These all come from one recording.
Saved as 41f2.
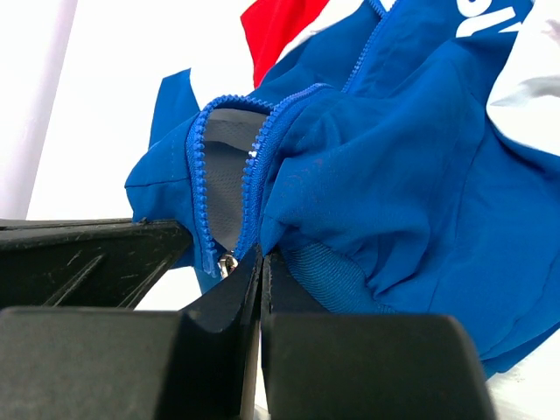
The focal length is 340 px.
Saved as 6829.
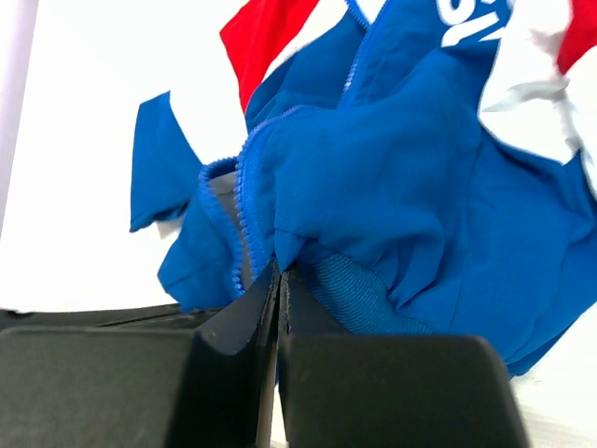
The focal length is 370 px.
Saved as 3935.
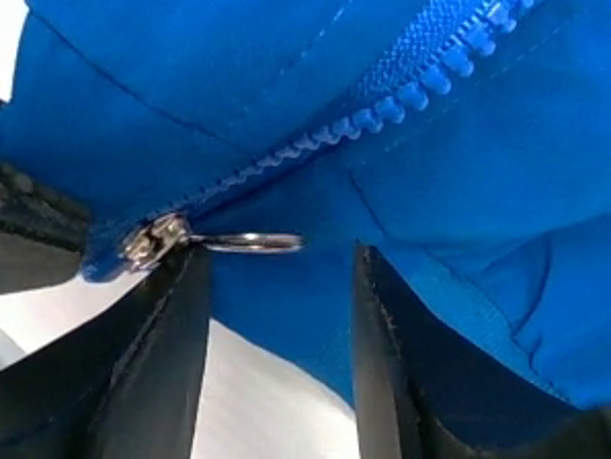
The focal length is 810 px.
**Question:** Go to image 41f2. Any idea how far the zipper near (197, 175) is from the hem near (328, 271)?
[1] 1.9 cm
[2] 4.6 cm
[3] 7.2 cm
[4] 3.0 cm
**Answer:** 3

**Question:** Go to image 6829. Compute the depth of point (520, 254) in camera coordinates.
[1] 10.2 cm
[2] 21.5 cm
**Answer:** 2

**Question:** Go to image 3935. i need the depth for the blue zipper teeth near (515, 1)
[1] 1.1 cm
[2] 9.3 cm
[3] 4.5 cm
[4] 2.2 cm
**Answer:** 2

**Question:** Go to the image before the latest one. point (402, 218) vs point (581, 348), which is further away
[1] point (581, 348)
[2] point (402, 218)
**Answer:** 1

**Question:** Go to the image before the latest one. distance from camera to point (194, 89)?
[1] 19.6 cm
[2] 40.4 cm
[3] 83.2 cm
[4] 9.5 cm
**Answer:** 2

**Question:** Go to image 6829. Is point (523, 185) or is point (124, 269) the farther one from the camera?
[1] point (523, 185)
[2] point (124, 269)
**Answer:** 2

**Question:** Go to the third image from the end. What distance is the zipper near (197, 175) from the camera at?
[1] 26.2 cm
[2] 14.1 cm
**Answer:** 2

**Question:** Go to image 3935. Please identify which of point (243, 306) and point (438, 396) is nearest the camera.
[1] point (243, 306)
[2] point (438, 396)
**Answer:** 2

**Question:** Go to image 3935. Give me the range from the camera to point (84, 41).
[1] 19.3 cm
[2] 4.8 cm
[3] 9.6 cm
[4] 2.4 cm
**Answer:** 3

